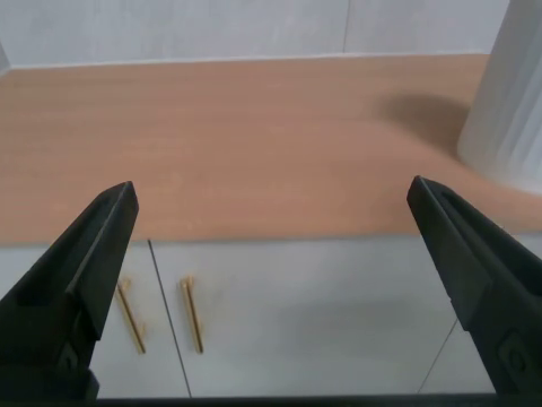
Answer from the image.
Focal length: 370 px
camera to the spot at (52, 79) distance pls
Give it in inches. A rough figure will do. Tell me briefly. It's roughly 30 inches from the lens.
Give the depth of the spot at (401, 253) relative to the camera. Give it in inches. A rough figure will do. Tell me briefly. That's 16 inches.
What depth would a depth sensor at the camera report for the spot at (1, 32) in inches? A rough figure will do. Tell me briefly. Approximately 31 inches.
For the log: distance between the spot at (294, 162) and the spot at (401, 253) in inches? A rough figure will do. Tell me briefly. Estimated: 7 inches.
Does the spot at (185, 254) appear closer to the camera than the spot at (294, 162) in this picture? yes
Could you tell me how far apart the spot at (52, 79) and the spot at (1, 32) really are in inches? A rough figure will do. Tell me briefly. Roughly 7 inches in a straight line.
